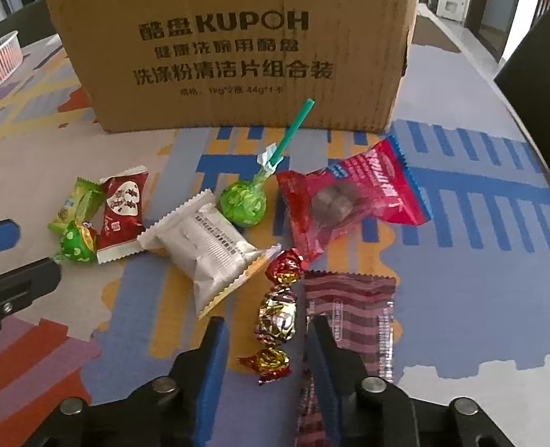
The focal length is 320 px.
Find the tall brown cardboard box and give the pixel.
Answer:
[243, 35]

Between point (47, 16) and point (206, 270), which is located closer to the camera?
point (206, 270)

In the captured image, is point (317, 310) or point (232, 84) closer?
point (317, 310)

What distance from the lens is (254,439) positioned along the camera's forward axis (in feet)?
0.38

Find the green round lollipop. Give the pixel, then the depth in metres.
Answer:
(243, 206), 0.164 metres

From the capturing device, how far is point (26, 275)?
0.11 m

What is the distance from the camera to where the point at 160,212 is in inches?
7.47

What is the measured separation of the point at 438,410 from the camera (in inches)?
2.62

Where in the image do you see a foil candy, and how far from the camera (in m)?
[275, 322], 0.129 m

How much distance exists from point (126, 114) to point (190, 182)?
88 mm

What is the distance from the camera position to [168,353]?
0.459ft

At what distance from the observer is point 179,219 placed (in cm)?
16.2

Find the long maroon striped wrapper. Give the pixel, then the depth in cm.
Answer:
(361, 306), 14.2 cm

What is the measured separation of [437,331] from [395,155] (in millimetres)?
98

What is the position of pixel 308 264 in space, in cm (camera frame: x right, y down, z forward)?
(1.8, 2.1, 16.3)

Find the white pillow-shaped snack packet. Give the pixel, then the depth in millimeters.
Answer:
(206,255), 139 millimeters

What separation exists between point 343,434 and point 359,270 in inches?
4.22

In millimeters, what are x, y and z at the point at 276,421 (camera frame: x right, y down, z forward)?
(1, 87, 121)

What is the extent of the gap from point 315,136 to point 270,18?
93 millimetres

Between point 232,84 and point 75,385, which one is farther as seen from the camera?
point 232,84

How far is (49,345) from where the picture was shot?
0.14 m

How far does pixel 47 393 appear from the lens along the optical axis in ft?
0.41
